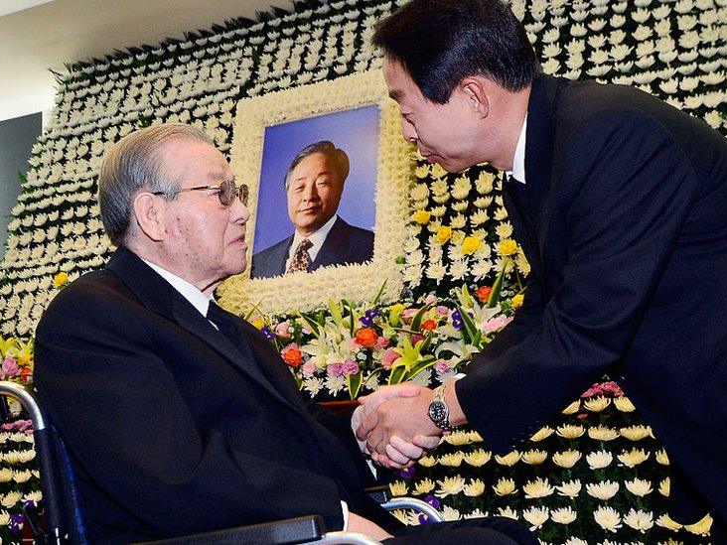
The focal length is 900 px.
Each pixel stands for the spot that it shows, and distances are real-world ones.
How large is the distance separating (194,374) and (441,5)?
3.30 ft

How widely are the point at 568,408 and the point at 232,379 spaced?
144 cm

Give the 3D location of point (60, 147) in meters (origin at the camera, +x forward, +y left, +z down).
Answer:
(6.89, 2.30, -0.95)

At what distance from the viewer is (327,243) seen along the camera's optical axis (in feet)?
17.3

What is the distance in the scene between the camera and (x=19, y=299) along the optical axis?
642 centimetres

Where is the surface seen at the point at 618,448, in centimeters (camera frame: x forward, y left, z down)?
(287, -82, 56)

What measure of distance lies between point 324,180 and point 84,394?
12.3 feet

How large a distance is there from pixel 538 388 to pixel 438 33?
833 mm

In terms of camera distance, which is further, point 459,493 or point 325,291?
point 325,291

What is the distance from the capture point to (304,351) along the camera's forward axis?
14.1 ft

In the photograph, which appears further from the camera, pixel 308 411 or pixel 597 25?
pixel 597 25

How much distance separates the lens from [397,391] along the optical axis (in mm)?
2358

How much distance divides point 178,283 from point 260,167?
136 inches

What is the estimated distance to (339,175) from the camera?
5393mm

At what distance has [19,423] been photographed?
418 centimetres

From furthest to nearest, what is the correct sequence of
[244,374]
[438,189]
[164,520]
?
[438,189] → [244,374] → [164,520]

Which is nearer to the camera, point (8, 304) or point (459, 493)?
point (459, 493)

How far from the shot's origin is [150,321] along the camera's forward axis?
6.57 ft

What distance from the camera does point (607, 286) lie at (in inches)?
68.1

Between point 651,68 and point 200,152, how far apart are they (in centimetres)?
315

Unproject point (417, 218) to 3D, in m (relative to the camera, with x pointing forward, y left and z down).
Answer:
(4.94, -0.30, -0.29)

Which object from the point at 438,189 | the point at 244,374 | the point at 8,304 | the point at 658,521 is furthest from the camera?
the point at 8,304

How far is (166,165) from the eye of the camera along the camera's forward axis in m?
2.37
